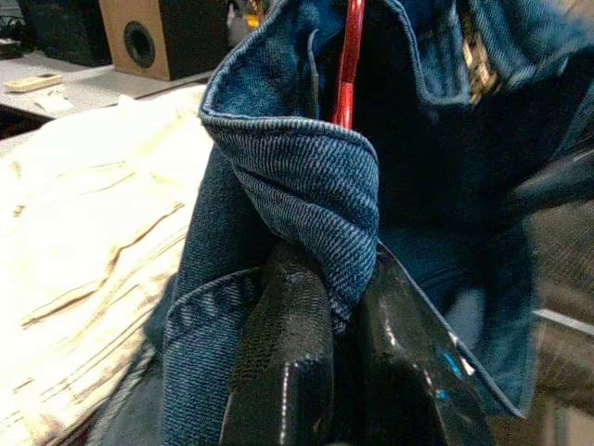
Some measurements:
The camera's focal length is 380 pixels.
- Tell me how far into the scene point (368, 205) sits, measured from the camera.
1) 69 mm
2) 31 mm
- 1
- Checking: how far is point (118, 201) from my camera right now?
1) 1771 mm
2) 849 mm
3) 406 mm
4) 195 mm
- 3
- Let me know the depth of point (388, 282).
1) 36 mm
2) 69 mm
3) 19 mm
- 2
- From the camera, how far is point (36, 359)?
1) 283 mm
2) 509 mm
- 1
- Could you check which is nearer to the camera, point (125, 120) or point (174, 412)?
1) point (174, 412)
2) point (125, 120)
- 1
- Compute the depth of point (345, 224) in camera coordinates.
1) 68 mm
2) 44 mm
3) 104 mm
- 1
